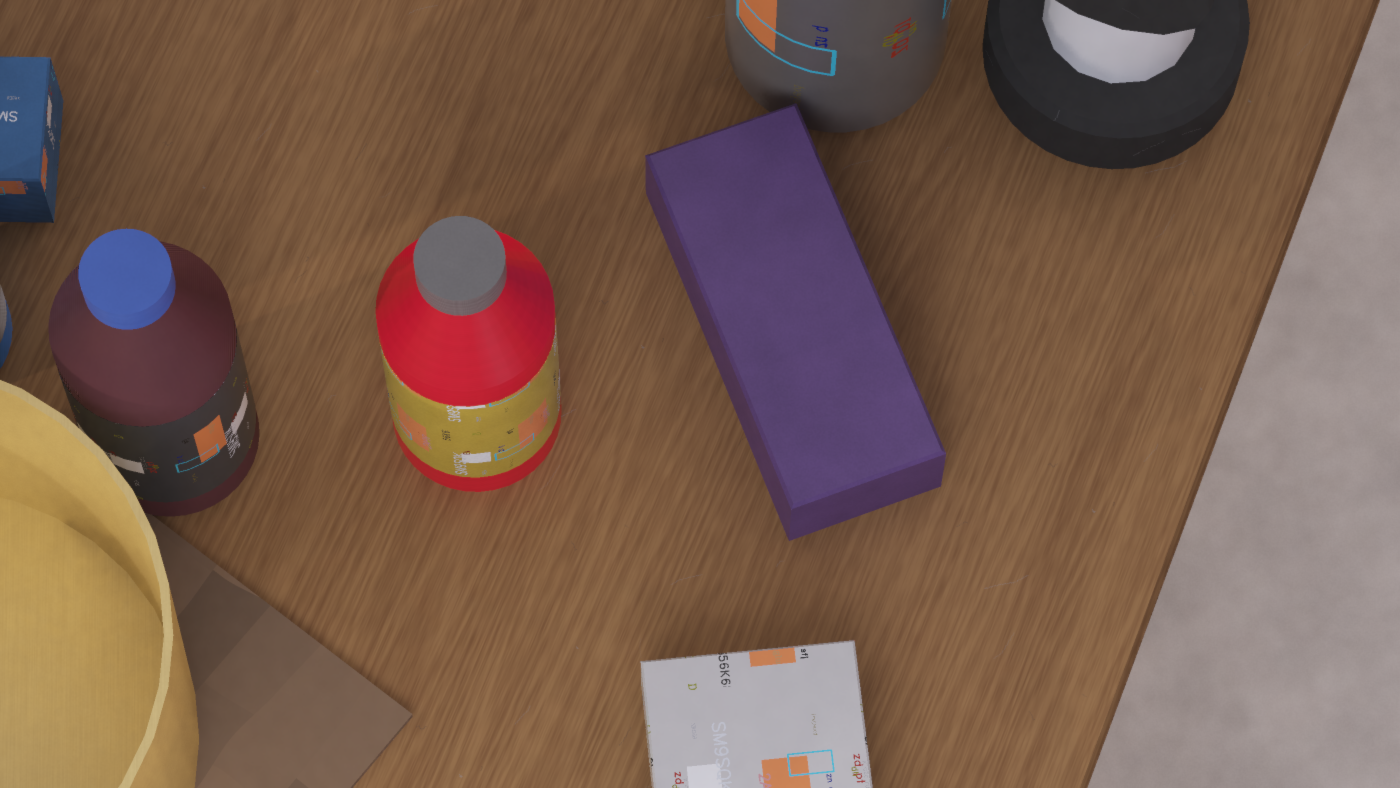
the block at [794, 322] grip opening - 0.2 feet
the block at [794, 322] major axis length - 0.5 feet
